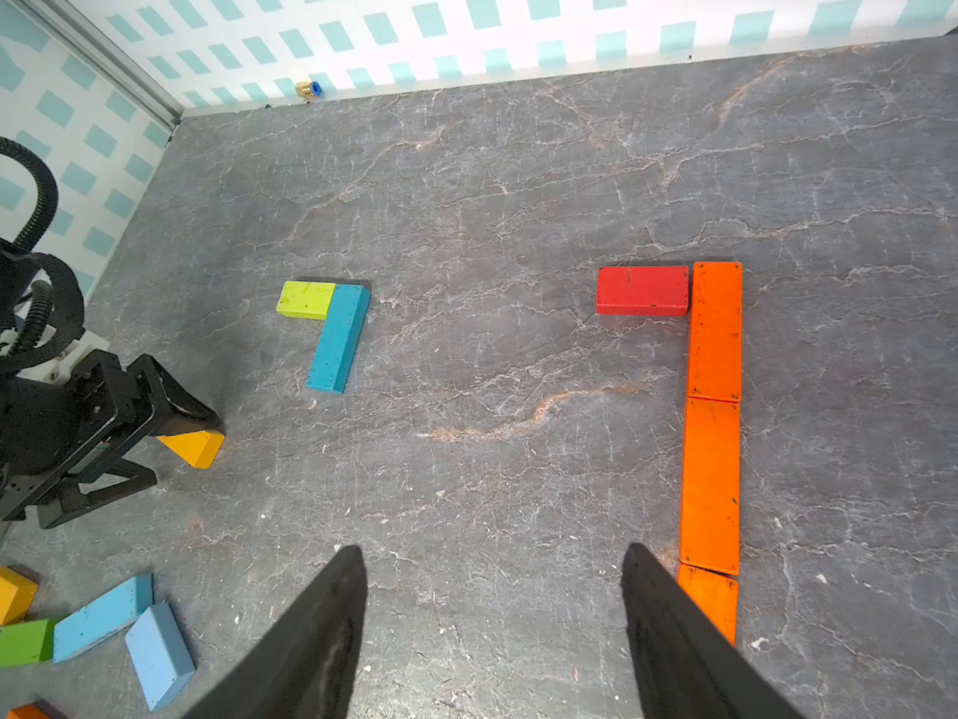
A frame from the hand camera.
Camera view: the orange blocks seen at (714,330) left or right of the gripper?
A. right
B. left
A

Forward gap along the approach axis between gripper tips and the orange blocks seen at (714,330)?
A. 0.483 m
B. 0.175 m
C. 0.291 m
B

